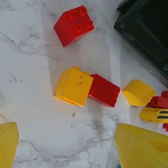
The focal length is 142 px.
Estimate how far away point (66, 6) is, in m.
0.206
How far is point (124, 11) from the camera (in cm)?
22.9
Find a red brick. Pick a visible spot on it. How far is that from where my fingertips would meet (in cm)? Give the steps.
Where the fingertips would meet: pixel (66, 130), depth ≈ 9.5 cm
Red brick: pixel (104, 90), depth ≈ 19.8 cm
Ahead = object depth - fingertip depth = 19.8 - 9.5 = 10.3 cm
Right of the fingertips ≈ 5.3 cm
Down from the fingertips ≈ -2.4 cm
Total distance = sqrt(ahead^2 + right^2 + down^2) = sqrt(10.3^2 + 5.3^2 + (-2.4)^2) = 11.8 cm
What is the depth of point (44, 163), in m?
0.182
